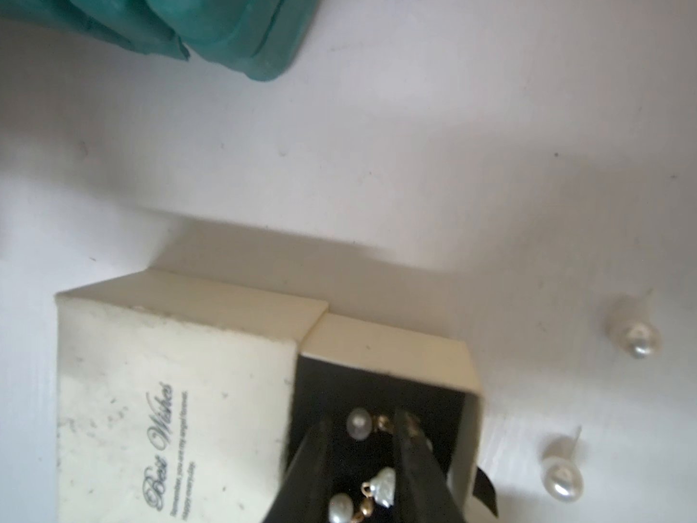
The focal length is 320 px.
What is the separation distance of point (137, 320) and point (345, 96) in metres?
0.09

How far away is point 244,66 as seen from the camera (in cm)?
9.5

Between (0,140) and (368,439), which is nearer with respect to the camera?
(368,439)

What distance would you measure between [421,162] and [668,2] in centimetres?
8.7

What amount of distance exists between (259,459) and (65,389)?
64 mm

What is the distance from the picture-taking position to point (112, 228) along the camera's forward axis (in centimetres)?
12.4

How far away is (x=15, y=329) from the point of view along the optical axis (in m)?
0.13

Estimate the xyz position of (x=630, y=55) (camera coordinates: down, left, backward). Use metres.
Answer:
(-0.061, -0.089, -0.099)

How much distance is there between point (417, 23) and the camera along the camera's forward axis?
10.4 centimetres

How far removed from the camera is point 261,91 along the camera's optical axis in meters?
0.11

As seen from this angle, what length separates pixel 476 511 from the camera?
12.8cm

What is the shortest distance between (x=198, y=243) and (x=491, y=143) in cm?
11.0

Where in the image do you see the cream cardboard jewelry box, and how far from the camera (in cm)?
[168,392], 9.6 cm

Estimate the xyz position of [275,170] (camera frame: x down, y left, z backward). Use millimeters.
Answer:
(-30, 26, -115)

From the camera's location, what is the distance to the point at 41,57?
11.8 cm

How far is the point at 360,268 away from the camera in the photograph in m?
0.12

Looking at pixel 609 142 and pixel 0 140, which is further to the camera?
pixel 0 140
